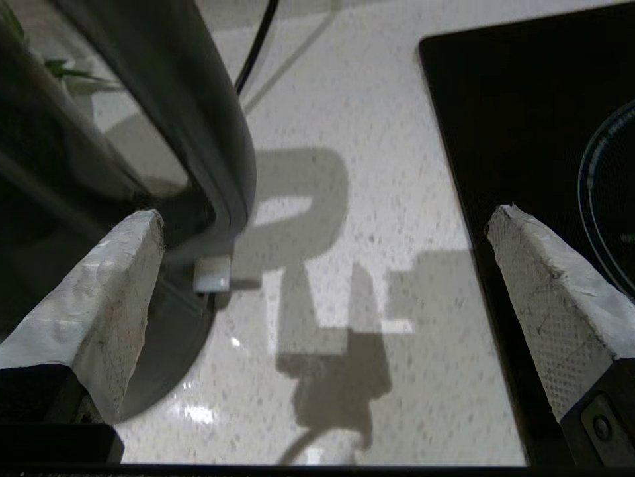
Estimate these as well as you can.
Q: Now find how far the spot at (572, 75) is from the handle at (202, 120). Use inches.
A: Looks like 11.3in.
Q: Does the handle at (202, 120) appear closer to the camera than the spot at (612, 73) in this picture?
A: yes
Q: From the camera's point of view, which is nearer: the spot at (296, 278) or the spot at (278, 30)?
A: The spot at (296, 278) is nearer the lens.
